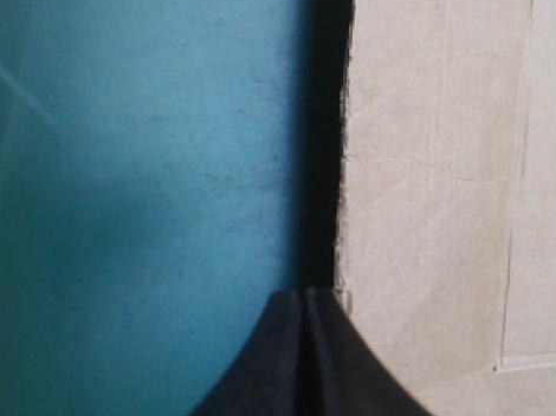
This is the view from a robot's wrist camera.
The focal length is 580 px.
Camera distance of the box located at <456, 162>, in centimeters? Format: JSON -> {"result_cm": 23.9}
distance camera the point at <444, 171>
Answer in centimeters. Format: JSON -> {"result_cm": 23.8}
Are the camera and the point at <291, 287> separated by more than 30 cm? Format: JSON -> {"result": false}
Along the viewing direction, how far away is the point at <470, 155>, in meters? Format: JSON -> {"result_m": 0.241}
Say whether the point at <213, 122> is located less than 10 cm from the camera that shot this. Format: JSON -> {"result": false}
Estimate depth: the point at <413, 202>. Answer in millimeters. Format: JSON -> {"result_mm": 234}
